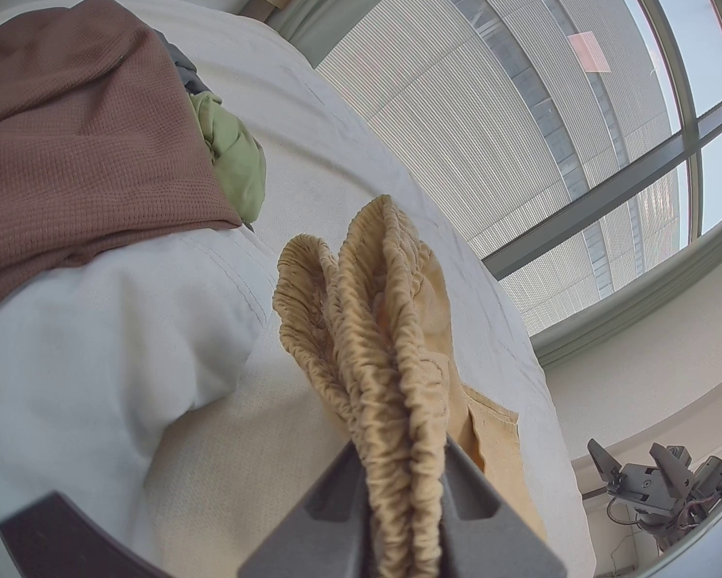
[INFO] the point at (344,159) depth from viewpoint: 42.9 cm
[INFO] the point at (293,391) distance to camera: 16.2 cm
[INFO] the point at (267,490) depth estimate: 11.3 cm
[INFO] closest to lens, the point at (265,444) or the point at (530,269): The point at (265,444)
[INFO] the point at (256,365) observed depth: 15.4 cm
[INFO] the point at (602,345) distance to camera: 137.5 cm
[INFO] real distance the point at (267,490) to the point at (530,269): 160.4 cm
